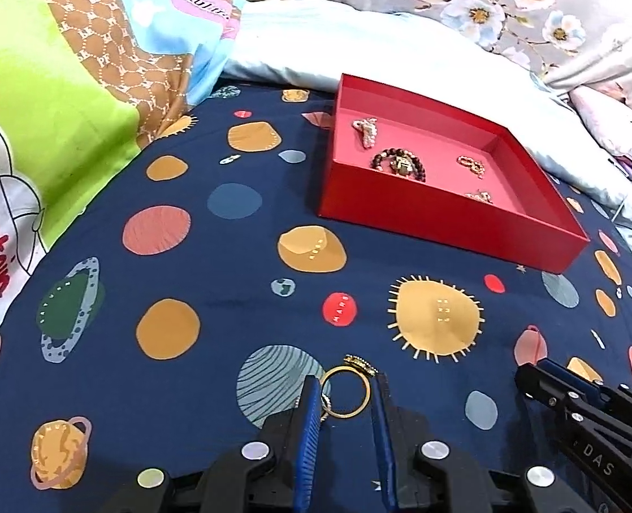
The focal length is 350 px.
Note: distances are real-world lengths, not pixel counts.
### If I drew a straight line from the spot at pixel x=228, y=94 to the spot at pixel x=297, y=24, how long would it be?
around 38.6 centimeters

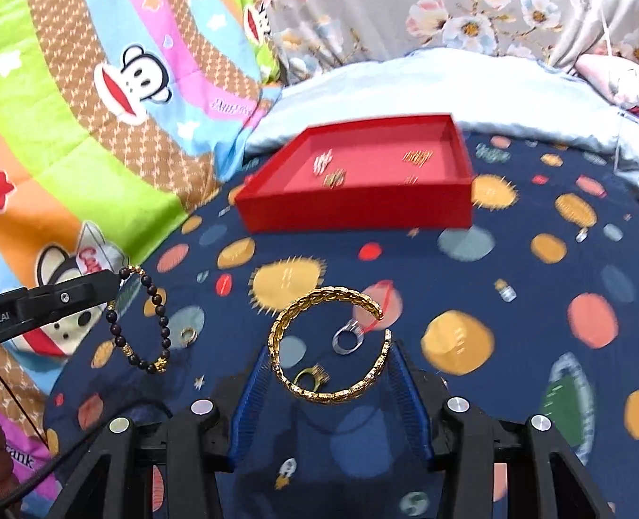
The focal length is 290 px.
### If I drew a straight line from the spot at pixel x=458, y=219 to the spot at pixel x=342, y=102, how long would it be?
around 48.5 centimeters

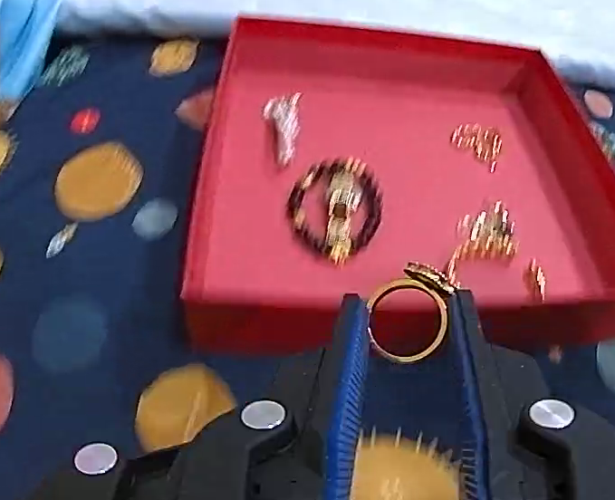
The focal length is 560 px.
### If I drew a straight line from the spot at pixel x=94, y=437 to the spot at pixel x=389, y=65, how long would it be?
around 32.4 centimeters

